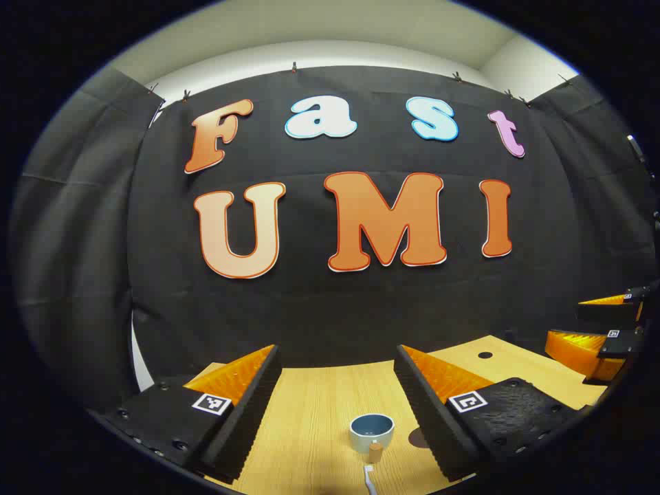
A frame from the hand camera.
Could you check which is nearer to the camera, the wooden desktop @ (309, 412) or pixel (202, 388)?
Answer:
I'd say pixel (202, 388).
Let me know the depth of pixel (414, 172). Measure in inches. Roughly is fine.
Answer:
Somewhere near 21 in.
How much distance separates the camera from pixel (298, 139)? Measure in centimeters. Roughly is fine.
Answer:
Depth: 53 cm.
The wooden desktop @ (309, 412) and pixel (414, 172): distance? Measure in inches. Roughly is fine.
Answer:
~28 in
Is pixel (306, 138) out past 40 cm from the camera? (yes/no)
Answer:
yes
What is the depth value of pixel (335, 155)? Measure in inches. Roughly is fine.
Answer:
21 in.
